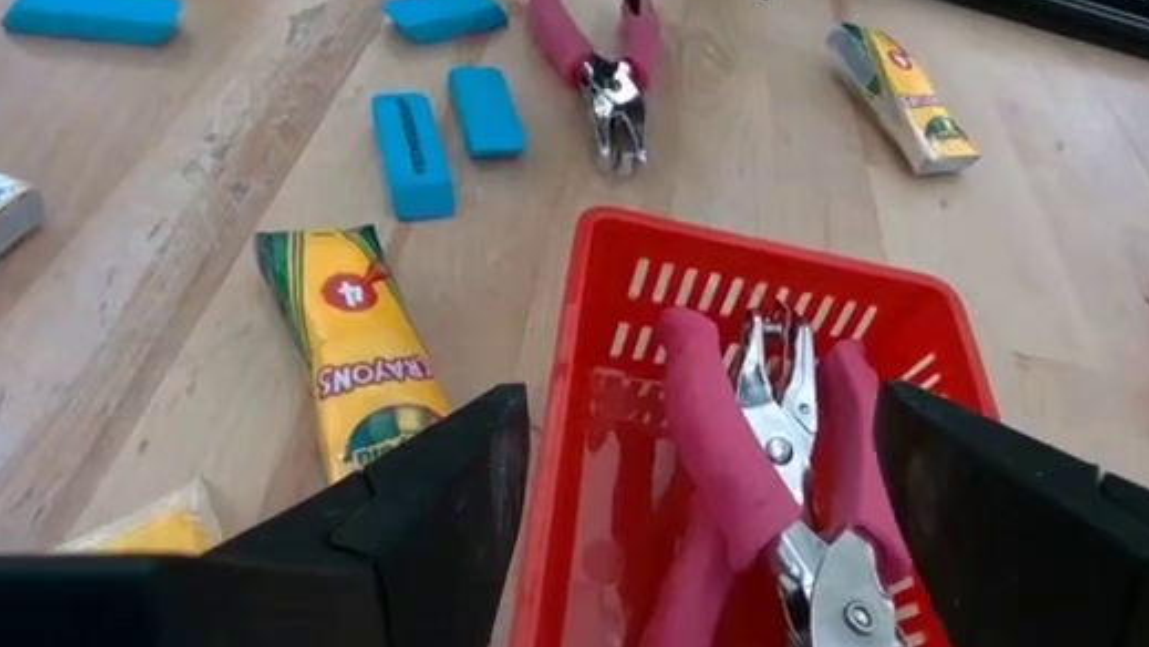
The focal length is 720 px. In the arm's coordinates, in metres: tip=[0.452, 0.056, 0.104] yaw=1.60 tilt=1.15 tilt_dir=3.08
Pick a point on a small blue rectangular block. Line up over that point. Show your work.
Small blue rectangular block: pixel (404, 125)
Spot straight below the gripper: (589, 636)
Gap right in the picture ≈ -0.082 m
Gap up in the picture ≈ 0.166 m
Picture right, in the arm's axes = (cos(yaw), sin(yaw)) = (cos(1.60), sin(1.60)) = (-0.029, 1.000)
Picture up, in the arm's axes = (-sin(yaw), cos(yaw)) = (-1.000, -0.029)
Move = gap right * picture right + gap up * picture up = -0.082 * (-0.029, 1.000) + 0.166 * (-1.000, -0.029) = (-0.164, -0.087) m
Goal = tip + move = (0.452, 0.056) + (-0.164, -0.087) = (0.288, -0.031) m
Length of the move = sqrt((-0.164)^2 + (-0.087)^2) = 0.186 m
Already lined up (within 0.02 m)? 0.186 >= 0.02, so no
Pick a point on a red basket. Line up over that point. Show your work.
Red basket: pixel (651, 262)
Spot straight below the gripper: (589, 636)
Gap right in the picture ≈ 0.005 m
Gap up in the picture ≈ 0.085 m
Picture right, in the arm's axes = (cos(yaw), sin(yaw)) = (cos(1.60), sin(1.60)) = (-0.029, 1.000)
Picture up, in the arm's axes = (-sin(yaw), cos(yaw)) = (-1.000, -0.029)
Move = gap right * picture right + gap up * picture up = 0.005 * (-0.029, 1.000) + 0.085 * (-1.000, -0.029) = (-0.085, 0.003) m
Goal = tip + move = (0.452, 0.056) + (-0.085, 0.003) = (0.367, 0.059) m
Length of the move = sqrt((-0.085)^2 + 0.003^2) = 0.085 m
Already lined up (within 0.02 m)? 0.085 >= 0.02, so no
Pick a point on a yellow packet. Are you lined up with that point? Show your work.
Yellow packet: pixel (379, 402)
Spot straight below the gripper: (589, 636)
Gap right in the picture ≈ -0.061 m
Gap up in the picture ≈ 0.044 m
Picture right, in the arm's axes = (cos(yaw), sin(yaw)) = (cos(1.60), sin(1.60)) = (-0.029, 1.000)
Picture up, in the arm's axes = (-sin(yaw), cos(yaw)) = (-1.000, -0.029)
Move = gap right * picture right + gap up * picture up = -0.061 * (-0.029, 1.000) + 0.044 * (-1.000, -0.029) = (-0.042, -0.062) m
Goal = tip + move = (0.452, 0.056) + (-0.042, -0.062) = (0.410, -0.006) m
Length of the move = sqrt((-0.042)^2 + (-0.062)^2) = 0.075 m
Lined up (within 0.02 m)? 0.075 >= 0.02, so no
